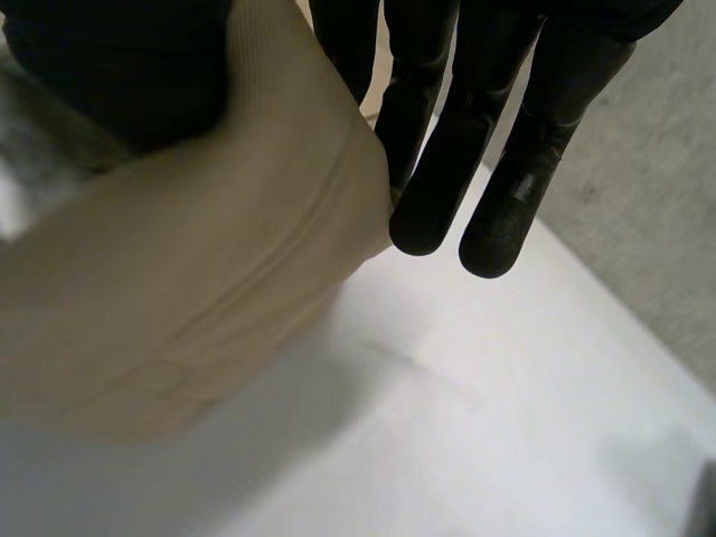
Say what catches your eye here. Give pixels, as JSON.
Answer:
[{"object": "garment", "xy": [189, 290]}]

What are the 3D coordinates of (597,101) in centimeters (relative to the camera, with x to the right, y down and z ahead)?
(32.8, -22.1, 58.9)

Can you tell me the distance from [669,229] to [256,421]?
0.615 meters

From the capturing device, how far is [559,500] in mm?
226

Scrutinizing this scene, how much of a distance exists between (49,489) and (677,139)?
68.7 cm

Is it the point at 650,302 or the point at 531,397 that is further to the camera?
the point at 650,302

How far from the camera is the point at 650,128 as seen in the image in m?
0.562

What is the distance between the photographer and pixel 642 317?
1.981 feet

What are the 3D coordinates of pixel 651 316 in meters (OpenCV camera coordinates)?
(0.407, 0.070, 0.598)

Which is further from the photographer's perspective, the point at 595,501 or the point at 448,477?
the point at 595,501

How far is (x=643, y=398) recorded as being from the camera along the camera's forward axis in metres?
0.405

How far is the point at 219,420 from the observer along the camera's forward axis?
15.2 centimetres

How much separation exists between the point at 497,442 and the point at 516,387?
5.7 cm

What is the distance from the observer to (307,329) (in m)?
0.202

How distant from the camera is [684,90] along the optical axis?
537 mm

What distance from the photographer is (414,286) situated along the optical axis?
286 mm

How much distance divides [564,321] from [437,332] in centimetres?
21.0
